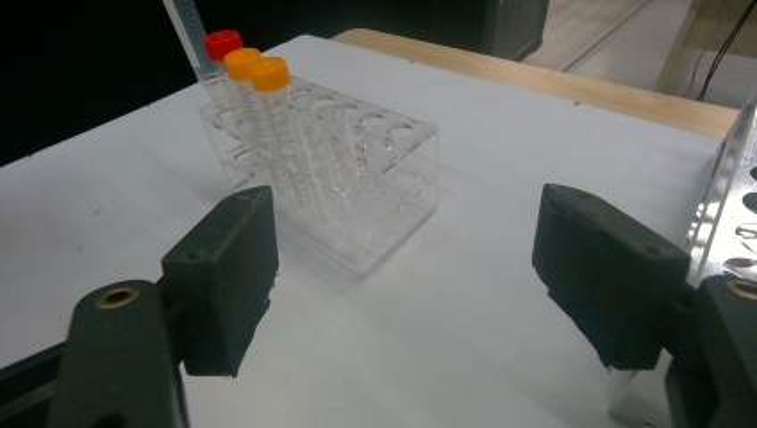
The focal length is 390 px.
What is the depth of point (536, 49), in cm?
191.6
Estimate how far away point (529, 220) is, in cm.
27.2
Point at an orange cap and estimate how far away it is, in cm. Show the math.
Location: (268, 72)
Opposite edges: (250, 80), (287, 68)
Size in the image = sqrt((287 - 250)^2 + (80 - 68)^2) = 39 px
Physical size ≈ 2.1 cm
Depth = focal length * physical size / size in the image = 390 * 2.1 / 39 = 21.0 cm
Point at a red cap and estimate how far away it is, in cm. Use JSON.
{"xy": [222, 40], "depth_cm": 22.3}
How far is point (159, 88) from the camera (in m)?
0.77
